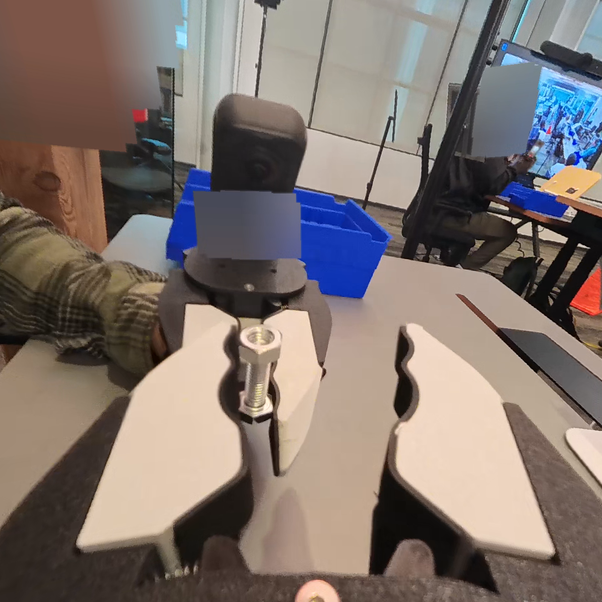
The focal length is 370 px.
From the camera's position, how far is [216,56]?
13.973ft

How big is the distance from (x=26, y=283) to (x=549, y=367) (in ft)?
2.036

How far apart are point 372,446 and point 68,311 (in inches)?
11.02

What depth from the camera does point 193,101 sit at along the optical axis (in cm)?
439.3

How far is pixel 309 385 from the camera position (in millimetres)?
171

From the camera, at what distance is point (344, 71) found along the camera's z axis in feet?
15.360

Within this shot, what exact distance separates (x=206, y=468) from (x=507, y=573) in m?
0.055

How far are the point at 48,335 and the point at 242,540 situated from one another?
0.255 metres

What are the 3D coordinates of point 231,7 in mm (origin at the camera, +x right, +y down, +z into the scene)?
(-645, -2788, 4123)

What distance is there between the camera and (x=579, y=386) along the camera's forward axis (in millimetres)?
457

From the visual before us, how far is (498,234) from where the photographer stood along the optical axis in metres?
2.536

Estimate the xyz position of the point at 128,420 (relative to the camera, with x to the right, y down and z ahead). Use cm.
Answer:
(-3.8, 2.8, 8.2)

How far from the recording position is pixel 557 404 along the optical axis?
16.19 inches

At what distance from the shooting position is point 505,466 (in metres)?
0.067

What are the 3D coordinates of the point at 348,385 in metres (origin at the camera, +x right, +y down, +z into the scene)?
(0.051, 0.092, 0.369)

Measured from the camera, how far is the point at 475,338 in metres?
0.533

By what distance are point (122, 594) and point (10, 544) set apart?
0.022 metres
